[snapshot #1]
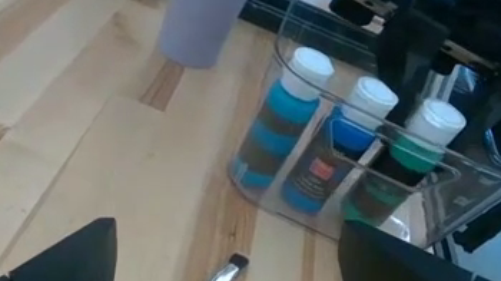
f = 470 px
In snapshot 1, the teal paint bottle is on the right.
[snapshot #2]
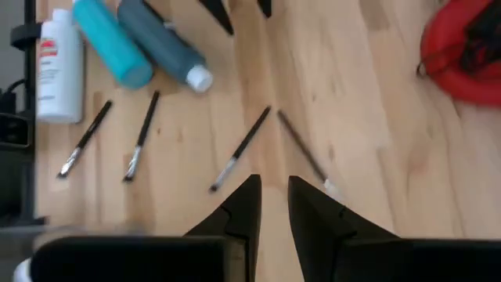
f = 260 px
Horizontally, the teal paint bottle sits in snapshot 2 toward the left.
